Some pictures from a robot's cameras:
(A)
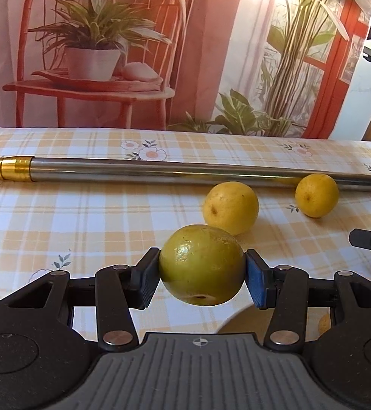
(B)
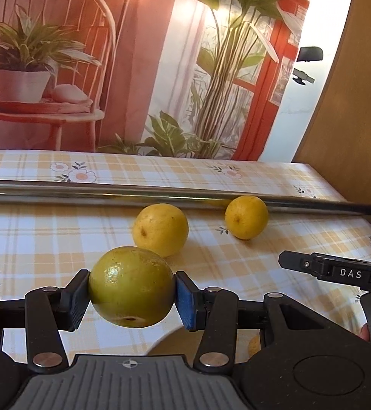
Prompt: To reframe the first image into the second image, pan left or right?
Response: right

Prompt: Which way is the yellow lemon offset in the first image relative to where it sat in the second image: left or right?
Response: right

